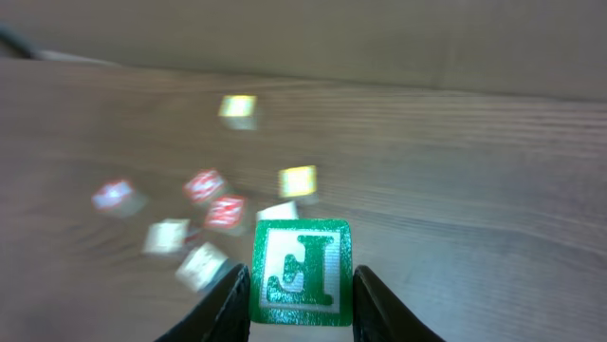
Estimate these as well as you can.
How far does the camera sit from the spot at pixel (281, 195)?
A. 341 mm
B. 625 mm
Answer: A.
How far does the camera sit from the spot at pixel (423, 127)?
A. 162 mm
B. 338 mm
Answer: B.
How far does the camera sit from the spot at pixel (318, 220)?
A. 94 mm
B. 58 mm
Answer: A.
